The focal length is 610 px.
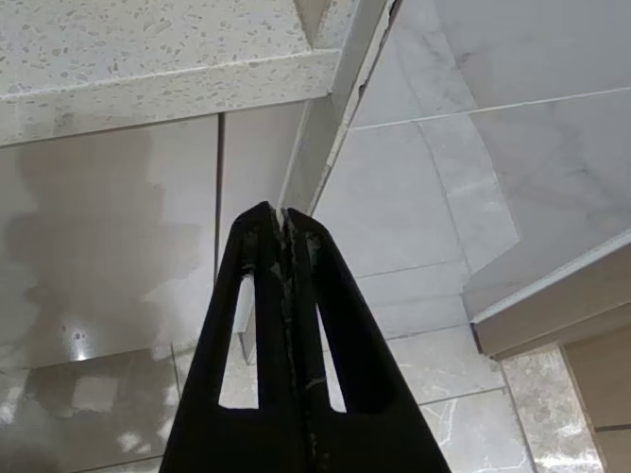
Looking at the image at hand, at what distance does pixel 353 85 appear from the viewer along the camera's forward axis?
0.990 feet

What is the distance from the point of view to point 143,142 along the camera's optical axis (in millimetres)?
359

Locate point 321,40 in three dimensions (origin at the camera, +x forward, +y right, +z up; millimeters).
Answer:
(277, 1, 88)

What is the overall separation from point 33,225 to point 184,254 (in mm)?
163

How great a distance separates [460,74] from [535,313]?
24.70 inches

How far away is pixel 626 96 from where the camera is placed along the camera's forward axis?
0.394 metres

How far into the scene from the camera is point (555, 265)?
0.784 meters

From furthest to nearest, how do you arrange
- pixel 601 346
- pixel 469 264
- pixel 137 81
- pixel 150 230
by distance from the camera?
pixel 601 346 > pixel 469 264 > pixel 150 230 > pixel 137 81

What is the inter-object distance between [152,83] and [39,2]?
0.216 feet

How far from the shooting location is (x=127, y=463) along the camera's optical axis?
915 millimetres

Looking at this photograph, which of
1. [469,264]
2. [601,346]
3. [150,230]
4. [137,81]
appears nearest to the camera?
[137,81]

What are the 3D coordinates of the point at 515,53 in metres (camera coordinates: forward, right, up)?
(0.323, 0.097, 0.091)

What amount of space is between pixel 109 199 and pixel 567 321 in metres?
0.635

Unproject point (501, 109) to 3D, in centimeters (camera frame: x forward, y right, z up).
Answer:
(37.7, 10.6, 7.4)

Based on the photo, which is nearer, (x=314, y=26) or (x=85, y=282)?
(x=314, y=26)

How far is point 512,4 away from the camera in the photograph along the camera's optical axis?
0.930 ft

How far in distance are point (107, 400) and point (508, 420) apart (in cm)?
63.1

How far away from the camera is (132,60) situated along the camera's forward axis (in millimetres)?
262

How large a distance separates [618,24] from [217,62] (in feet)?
0.640

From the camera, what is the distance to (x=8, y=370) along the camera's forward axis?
34.70 inches

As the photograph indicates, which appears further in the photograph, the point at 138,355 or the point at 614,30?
the point at 138,355

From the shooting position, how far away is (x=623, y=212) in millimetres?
631

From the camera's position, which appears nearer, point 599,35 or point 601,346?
point 599,35
